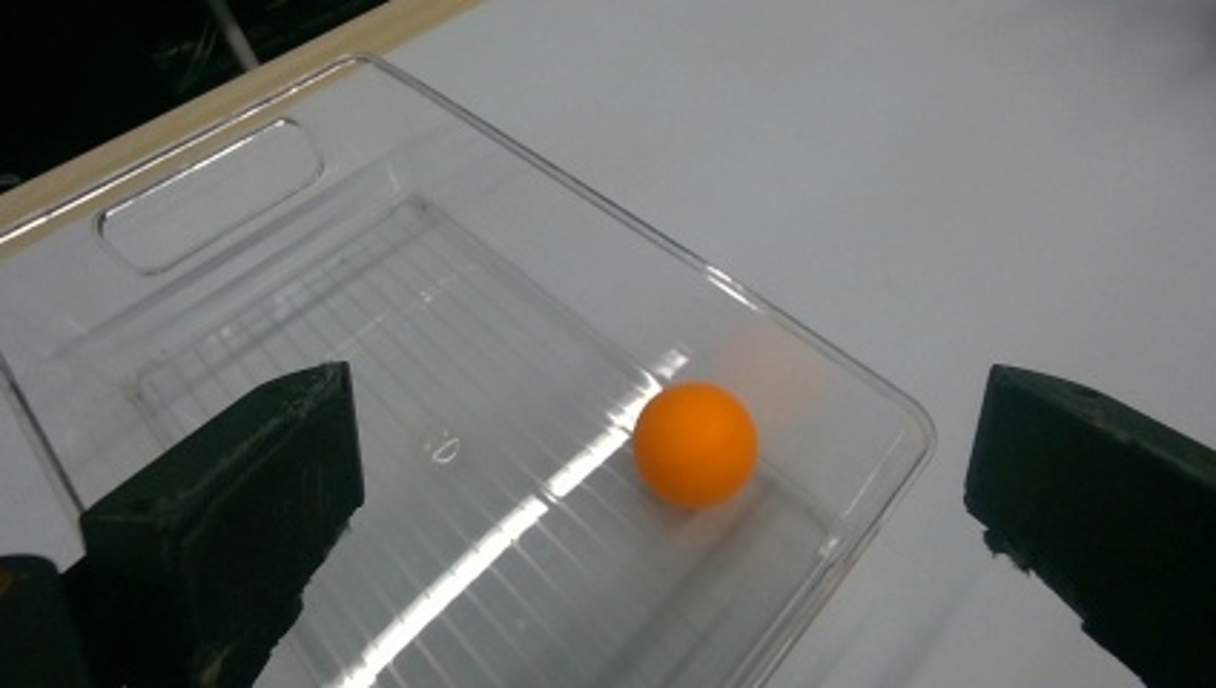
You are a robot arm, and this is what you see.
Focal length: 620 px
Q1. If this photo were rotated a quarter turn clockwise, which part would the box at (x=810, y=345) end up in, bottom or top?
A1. bottom

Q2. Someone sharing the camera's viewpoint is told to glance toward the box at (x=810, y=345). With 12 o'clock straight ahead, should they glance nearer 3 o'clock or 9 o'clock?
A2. 3 o'clock

